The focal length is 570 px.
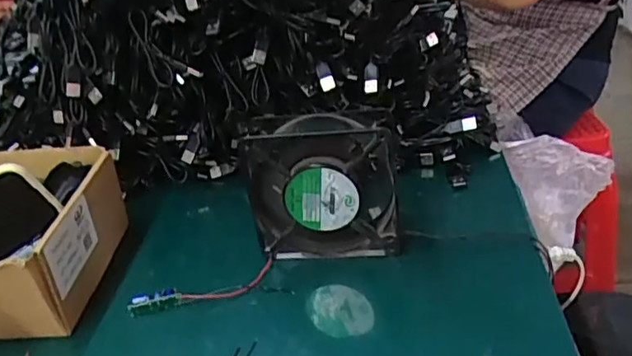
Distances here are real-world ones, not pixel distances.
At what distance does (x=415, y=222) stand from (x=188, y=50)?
261 mm

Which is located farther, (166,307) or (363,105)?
(363,105)

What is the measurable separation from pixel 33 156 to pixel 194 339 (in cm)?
25.2

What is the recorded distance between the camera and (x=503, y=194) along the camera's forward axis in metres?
0.56

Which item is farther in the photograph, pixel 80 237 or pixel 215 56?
pixel 215 56

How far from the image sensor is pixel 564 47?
3.384 ft

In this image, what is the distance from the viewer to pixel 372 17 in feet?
1.81

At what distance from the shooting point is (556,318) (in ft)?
1.32

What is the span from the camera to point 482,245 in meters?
0.47

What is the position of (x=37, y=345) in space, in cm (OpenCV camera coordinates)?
(-21.6, 13.0, 44.9)

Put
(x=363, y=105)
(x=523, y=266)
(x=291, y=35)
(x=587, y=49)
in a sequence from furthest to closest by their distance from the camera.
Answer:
(x=587, y=49) → (x=363, y=105) → (x=291, y=35) → (x=523, y=266)

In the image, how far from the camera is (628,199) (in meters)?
1.58

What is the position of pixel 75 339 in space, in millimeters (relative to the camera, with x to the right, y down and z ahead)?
(-188, 126, 451)

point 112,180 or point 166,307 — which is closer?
point 166,307

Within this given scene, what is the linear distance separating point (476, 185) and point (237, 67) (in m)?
0.26

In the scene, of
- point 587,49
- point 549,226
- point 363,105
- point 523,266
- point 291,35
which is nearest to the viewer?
point 523,266

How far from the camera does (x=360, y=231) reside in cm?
47.9

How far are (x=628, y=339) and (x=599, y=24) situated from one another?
0.68 m

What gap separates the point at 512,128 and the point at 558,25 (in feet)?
0.65

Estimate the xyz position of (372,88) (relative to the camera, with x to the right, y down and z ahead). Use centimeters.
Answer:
(5.5, -8.7, 55.8)

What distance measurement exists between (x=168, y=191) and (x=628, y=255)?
49.13 inches

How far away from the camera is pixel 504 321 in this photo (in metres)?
0.41

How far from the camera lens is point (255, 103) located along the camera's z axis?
1.873 feet
